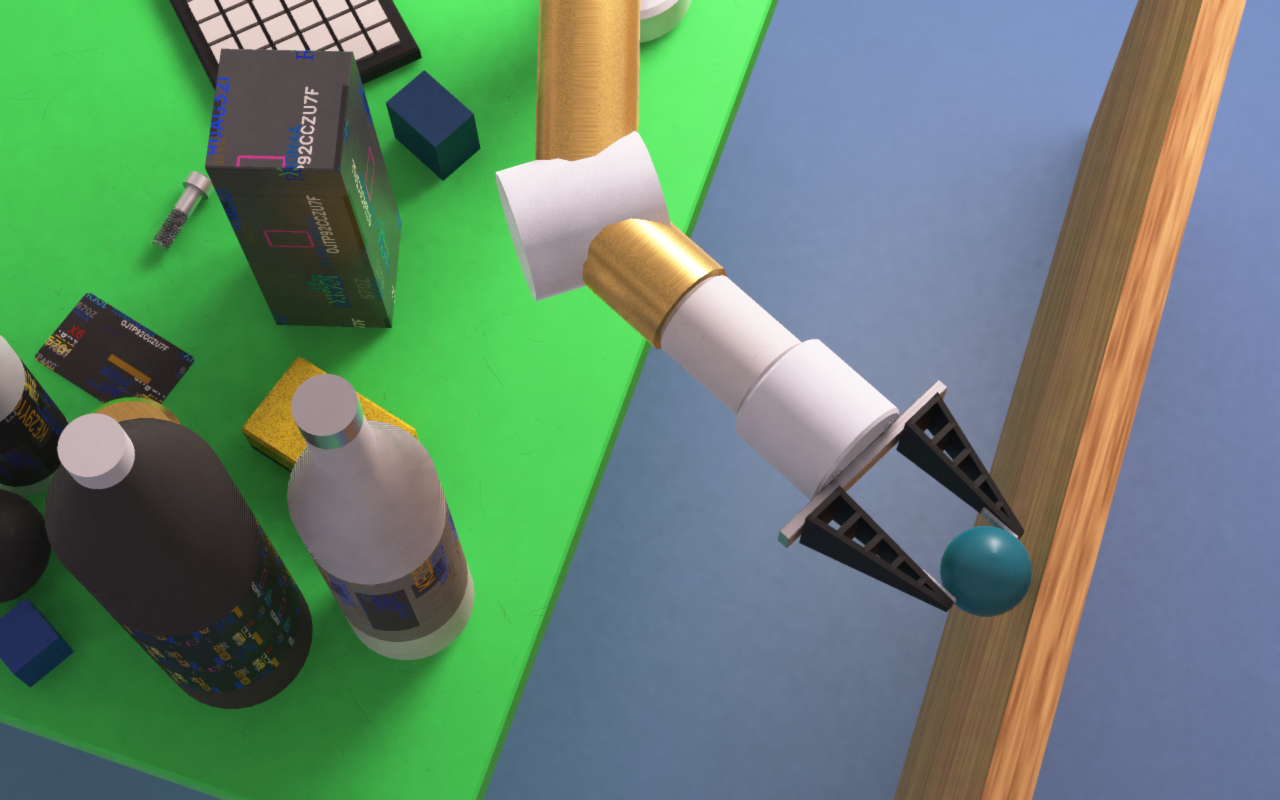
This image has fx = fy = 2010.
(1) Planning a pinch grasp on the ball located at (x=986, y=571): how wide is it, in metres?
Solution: around 0.038 metres
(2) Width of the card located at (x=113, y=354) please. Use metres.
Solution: around 0.053 metres
